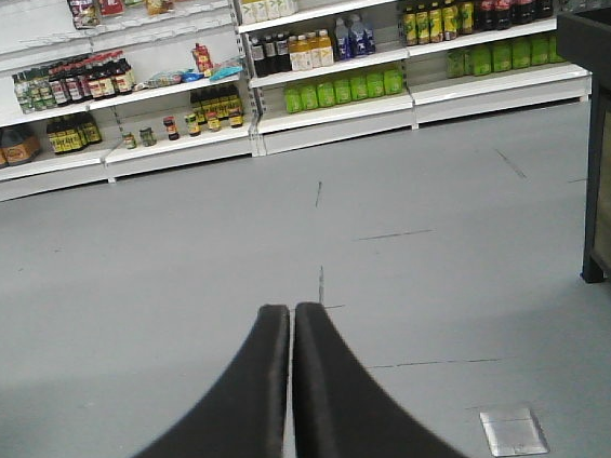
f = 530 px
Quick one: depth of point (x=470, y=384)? Looks like 4.4 ft.
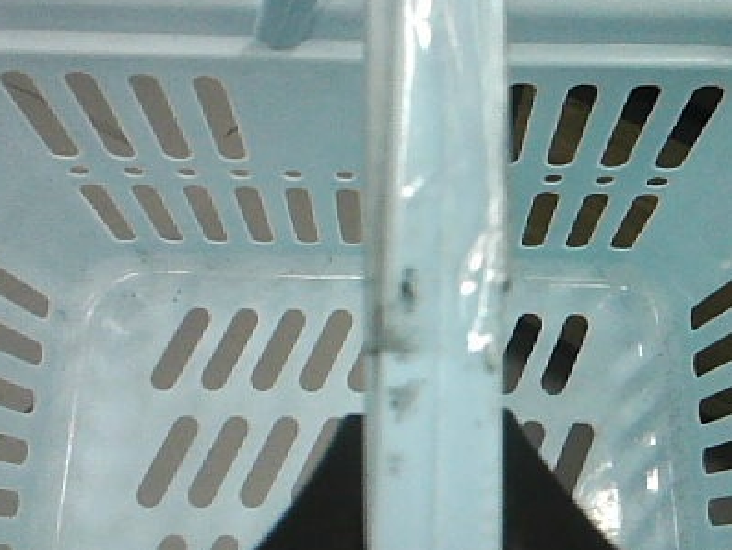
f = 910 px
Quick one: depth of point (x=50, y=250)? Looks like 1.0 ft.
